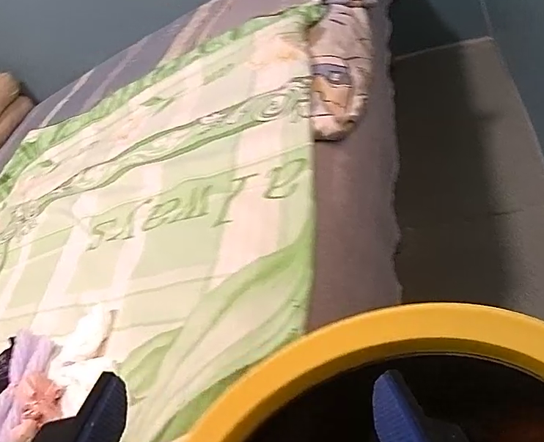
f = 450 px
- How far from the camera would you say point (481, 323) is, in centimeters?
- That's 20.6 cm.
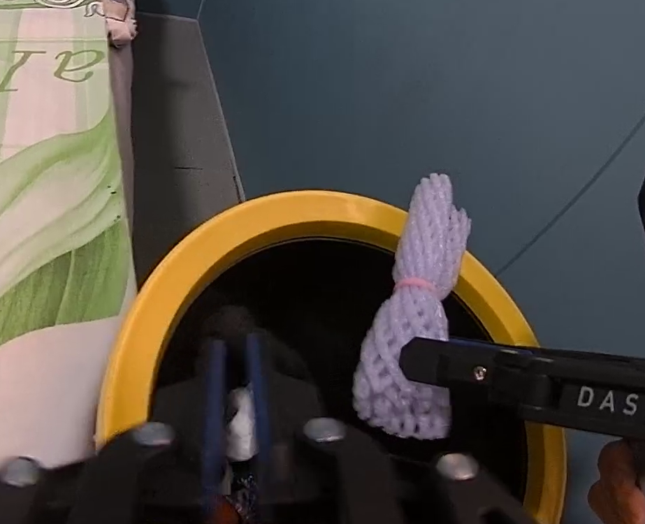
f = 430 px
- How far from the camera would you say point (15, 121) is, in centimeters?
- That's 26.3 cm.
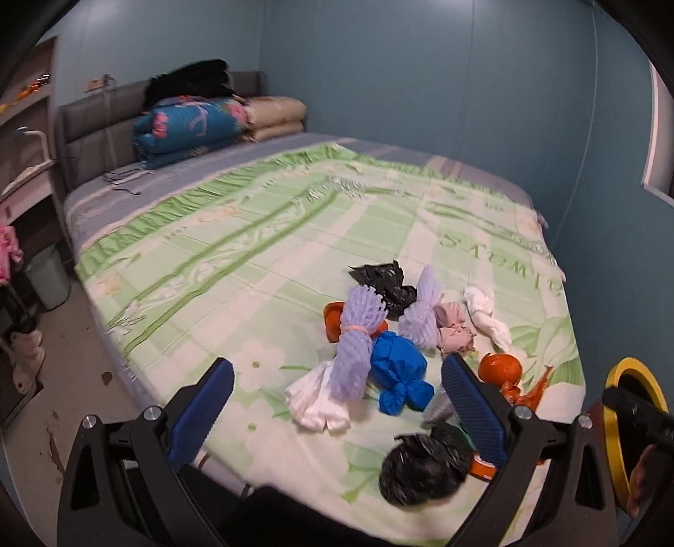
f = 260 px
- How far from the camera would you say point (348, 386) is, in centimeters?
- That's 22.6 cm.
